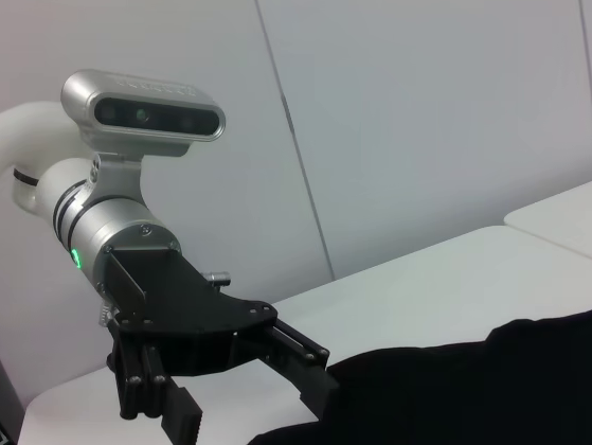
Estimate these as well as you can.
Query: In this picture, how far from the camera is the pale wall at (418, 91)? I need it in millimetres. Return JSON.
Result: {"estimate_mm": 800}
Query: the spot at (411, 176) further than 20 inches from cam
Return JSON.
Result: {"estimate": true}
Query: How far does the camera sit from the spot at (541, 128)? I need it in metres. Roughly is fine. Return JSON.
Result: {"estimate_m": 0.85}
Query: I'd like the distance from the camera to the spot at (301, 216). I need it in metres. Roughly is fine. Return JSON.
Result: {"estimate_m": 0.81}
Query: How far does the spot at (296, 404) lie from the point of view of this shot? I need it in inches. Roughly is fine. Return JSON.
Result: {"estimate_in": 22}
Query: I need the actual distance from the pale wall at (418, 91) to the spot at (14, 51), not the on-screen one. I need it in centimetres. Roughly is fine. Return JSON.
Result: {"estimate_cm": 47}
